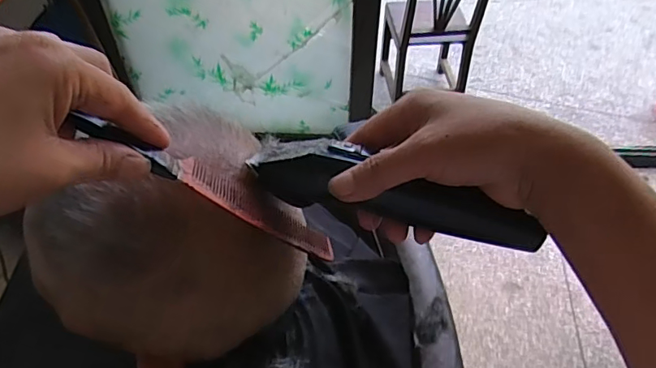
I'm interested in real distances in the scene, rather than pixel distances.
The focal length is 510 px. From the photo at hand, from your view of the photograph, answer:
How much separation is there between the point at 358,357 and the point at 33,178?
332mm

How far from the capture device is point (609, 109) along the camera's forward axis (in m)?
2.01

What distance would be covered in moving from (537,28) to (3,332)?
2398 mm

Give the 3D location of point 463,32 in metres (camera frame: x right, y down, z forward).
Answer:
(0.487, -0.542, 1.832)

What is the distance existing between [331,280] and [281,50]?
3.986ft

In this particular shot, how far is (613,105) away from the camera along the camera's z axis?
2.02 m

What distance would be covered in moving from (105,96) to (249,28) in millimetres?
1369

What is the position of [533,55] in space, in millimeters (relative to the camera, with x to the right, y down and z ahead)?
(915, -575, 2283)

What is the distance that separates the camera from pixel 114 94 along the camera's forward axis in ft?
0.72

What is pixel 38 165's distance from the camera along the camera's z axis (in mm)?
192

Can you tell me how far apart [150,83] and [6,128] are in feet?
5.22

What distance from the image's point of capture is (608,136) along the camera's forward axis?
1936 mm

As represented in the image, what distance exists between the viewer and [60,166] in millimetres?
201

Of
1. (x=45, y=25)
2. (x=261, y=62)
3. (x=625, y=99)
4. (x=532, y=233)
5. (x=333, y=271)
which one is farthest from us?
(x=625, y=99)

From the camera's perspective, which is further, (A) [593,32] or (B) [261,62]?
(A) [593,32]

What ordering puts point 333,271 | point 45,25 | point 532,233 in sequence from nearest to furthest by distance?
point 532,233
point 333,271
point 45,25

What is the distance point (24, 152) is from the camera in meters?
0.18

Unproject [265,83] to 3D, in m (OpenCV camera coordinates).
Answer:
(-0.205, -0.329, 1.666)

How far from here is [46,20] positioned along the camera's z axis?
139.2 cm

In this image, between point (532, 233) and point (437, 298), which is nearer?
point (532, 233)

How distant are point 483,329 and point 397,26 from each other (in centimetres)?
108.8

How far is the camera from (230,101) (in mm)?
1717

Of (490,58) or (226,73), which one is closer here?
(226,73)
